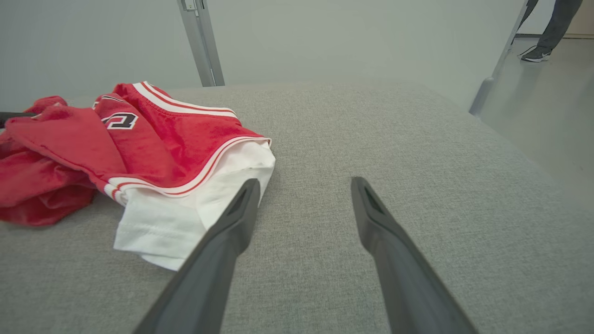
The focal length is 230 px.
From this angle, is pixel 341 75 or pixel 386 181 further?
pixel 341 75

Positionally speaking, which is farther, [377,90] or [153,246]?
[377,90]

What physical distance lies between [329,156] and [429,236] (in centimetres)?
12.2

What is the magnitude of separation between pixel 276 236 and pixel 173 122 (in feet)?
0.576

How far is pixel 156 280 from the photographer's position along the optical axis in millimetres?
165

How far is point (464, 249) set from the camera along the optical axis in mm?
177

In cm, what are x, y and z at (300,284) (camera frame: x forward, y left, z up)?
(16.3, -0.3, -8.4)

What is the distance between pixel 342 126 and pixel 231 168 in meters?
0.160

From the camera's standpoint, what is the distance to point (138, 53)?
670mm

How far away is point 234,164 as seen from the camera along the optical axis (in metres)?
0.218

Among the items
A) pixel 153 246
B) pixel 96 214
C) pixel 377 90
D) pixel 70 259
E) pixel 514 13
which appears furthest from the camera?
pixel 514 13

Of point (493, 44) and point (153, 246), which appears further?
point (493, 44)

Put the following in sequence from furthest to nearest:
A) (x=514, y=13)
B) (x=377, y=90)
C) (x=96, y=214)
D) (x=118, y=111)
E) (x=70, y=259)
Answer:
(x=514, y=13) > (x=377, y=90) > (x=118, y=111) > (x=96, y=214) > (x=70, y=259)

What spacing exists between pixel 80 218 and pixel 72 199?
0.019 meters

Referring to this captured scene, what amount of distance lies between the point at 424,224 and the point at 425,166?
78mm

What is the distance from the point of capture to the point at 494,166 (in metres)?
0.248

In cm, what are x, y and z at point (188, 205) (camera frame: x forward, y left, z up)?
(18.4, 8.7, -3.2)

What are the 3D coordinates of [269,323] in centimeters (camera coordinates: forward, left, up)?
(14.9, 1.8, -10.3)

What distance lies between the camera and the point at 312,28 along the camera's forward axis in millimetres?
680

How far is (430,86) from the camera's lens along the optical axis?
82.6 centimetres

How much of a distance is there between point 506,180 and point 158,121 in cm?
38.2

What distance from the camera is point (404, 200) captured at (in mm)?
211

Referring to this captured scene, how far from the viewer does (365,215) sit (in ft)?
0.275
